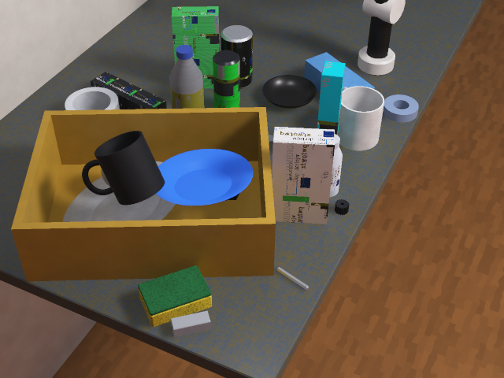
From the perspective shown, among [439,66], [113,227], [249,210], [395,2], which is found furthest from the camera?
[439,66]

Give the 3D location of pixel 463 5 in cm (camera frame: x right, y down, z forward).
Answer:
(53.3, -46.2, 188.9)

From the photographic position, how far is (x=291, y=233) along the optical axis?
129.5 centimetres

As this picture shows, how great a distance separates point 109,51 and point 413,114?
70.4cm

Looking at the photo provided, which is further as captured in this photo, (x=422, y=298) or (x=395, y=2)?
(x=422, y=298)

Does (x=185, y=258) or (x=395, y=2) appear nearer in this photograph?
(x=185, y=258)

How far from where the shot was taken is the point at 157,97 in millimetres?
1526

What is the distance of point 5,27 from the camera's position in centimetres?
146.0

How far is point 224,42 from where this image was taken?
5.075ft

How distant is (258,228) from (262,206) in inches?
5.13

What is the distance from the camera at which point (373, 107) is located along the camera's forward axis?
1477mm

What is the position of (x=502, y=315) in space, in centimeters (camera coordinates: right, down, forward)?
(74.0, 37.4, 221.5)

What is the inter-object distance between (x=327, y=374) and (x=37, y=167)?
113.6 cm

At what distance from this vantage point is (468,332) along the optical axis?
7.112 ft

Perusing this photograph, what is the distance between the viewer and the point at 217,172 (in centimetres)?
129.1

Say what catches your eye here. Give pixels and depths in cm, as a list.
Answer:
- gear [342, 207]: 131.9 cm
- sponge [175, 295]: 114.7 cm

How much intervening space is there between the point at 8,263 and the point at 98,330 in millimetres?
971

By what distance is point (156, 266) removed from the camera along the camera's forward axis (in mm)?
1198
